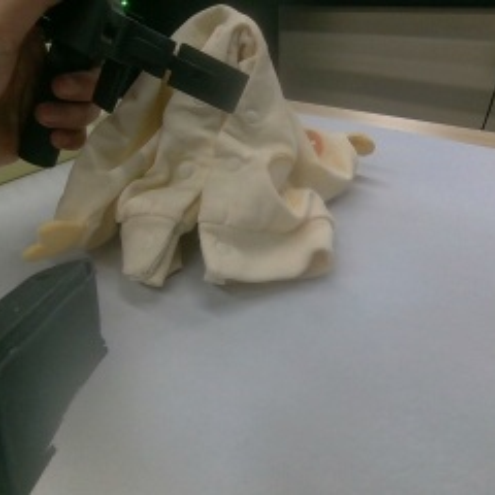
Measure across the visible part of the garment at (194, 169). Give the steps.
Real size ≈ 15.1 cm
Edge pixels: (106, 120), (331, 245)
Size in pixels = sqrt((331 - 106)^2 + (245 - 120)^2) = 257 px
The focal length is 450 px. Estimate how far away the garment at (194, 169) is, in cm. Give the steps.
Depth = focal length * real size / size in pixels = 450 * 15.1 / 257 = 26.4 cm
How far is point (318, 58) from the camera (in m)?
1.602
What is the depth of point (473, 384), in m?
0.188
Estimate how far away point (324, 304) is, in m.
0.237
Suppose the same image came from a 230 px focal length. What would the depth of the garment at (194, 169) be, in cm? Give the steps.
Depth = focal length * real size / size in pixels = 230 * 15.1 / 257 = 13.5 cm
